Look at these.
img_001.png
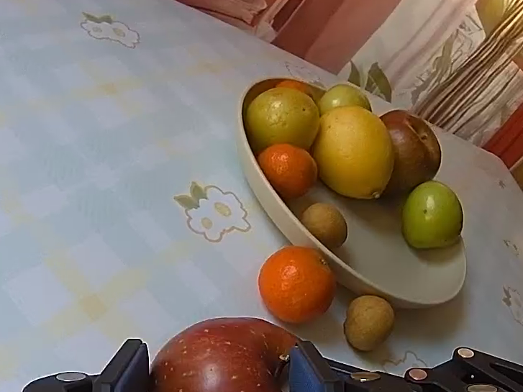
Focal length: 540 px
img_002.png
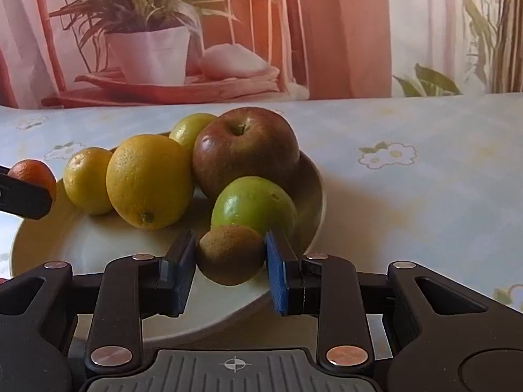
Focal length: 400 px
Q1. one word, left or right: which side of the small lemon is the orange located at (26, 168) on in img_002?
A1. left

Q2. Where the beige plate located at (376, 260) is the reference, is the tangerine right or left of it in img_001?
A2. left

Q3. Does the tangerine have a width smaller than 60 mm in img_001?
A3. yes

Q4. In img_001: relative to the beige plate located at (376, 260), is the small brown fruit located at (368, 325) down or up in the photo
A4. down

